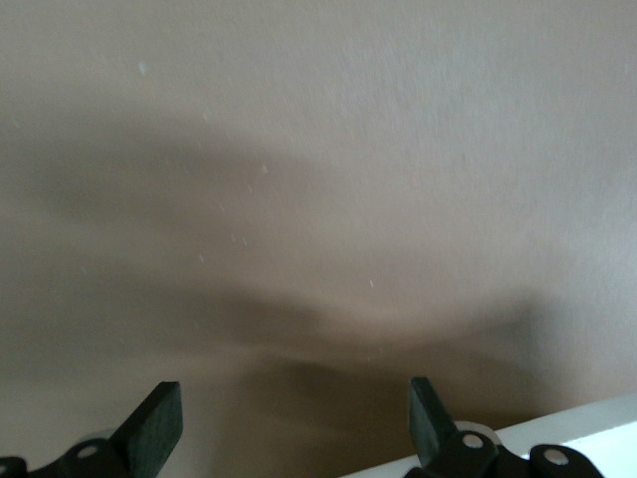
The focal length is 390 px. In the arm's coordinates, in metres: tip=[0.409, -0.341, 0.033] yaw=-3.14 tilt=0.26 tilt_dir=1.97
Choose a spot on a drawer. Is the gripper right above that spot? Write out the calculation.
Drawer: pixel (577, 433)
Spot straight below the gripper: (293, 336)
Gap right in the picture ≈ 0.113 m
Gap up in the picture ≈ -0.014 m
Picture right, in the arm's axes = (cos(yaw), sin(yaw)) = (cos(-3.14), sin(-3.14)) = (-1.000, -0.002)
Picture up, in the arm's axes = (-sin(yaw), cos(yaw)) = (0.002, -1.000)
Move = gap right × picture right + gap up × picture up = 0.113 × (-1.000, -0.002) + (-0.014) × (0.002, -1.000) = (-0.113, 0.014) m
Target = tip + move = (0.409, -0.341) + (-0.113, 0.014) = (0.296, -0.327) m
Length of the move = √((-0.113)² + 0.014²) = 0.114 m
Lined up (within 0.02 m)? 0.114 ≥ 0.02, so no
